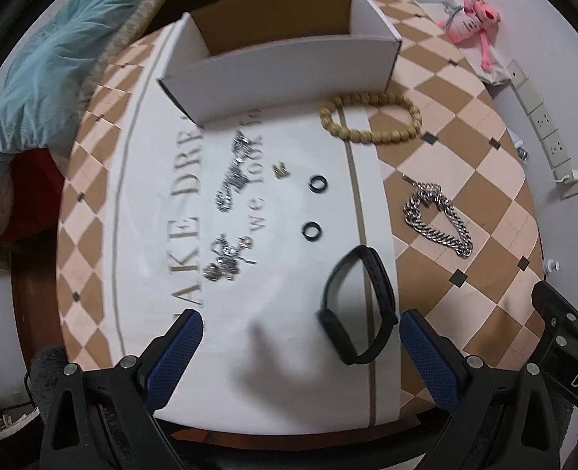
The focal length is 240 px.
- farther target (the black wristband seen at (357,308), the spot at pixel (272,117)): the spot at pixel (272,117)
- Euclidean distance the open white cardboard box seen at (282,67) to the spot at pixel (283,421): 27 centimeters
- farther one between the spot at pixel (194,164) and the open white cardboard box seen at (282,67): the spot at pixel (194,164)
